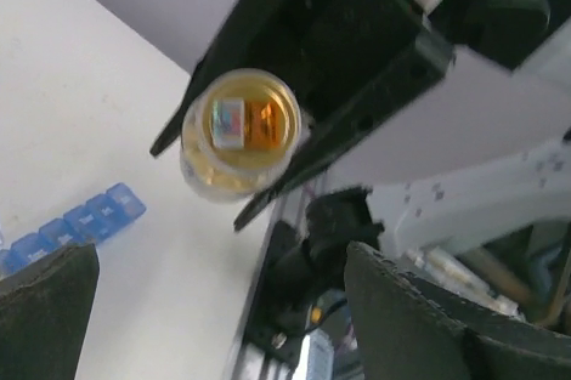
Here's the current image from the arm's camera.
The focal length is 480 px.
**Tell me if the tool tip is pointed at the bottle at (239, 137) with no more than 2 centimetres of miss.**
Yes

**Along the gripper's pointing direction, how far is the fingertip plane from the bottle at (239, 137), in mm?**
48

